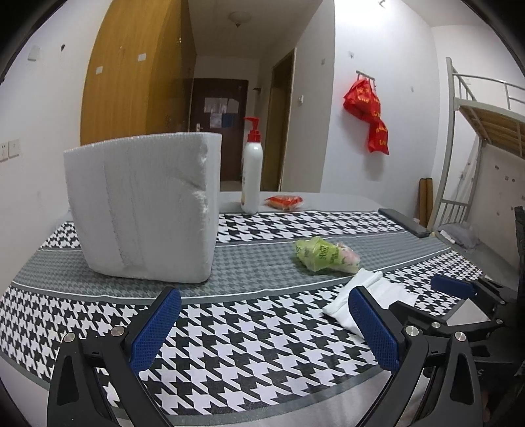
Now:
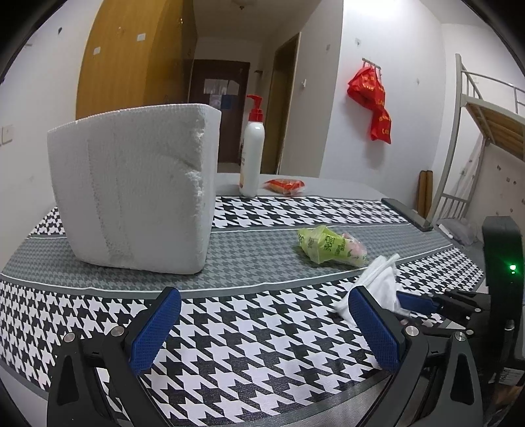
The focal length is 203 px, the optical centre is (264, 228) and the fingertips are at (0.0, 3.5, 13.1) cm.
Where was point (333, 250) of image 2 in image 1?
[328, 258]
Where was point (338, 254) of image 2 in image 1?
[332, 262]
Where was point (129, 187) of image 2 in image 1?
[143, 205]
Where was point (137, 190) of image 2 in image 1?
[150, 207]
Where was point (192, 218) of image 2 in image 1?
[198, 232]
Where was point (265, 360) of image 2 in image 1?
[265, 355]
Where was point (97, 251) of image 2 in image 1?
[111, 262]
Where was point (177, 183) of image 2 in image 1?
[185, 201]
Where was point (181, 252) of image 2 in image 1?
[189, 263]
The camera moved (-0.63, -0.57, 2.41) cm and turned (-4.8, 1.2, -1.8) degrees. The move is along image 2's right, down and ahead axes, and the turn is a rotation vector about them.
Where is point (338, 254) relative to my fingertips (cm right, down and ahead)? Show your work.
Same point in image 1: (332, 262)
Lens distortion: small
With the camera's turn undone = (332, 262) rotated by (4.8, -1.2, 1.8) degrees = (326, 247)
Parallax in x = 326 - 338 = -12 px
Pixels from centre = 326 - 264 = 62 px
Depth = (focal length × move right - pixels from centre × move ahead) / parallax = (203 × (-0.63) - 62 × 2.41) / (-12) = (-127.89 - 149.42) / (-12) = -277.31 / (-12) = 23.1 cm
Right of the camera ≈ 8.9 cm
Down from the camera ≈ 3.1 cm
Offset = (right, down, depth) - fingertips = (8.9, 3.1, 23.1) - (0.0, 3.5, 13.1) = (8.9, -0.4, 10.0) cm
Between the fingers? no
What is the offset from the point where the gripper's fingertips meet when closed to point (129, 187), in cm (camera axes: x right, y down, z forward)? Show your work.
Same point in image 1: (143, 205)
Lens distortion: too large to triangulate
Depth ≈ 14.0 cm
Right of the camera ≈ -11.3 cm
Down from the camera ≈ -3.4 cm
Offset = (right, down, depth) - fingertips = (-11.3, -3.4, 14.0) - (0.0, 3.5, 13.1) = (-11.3, -6.9, 0.9) cm
Between the fingers? no
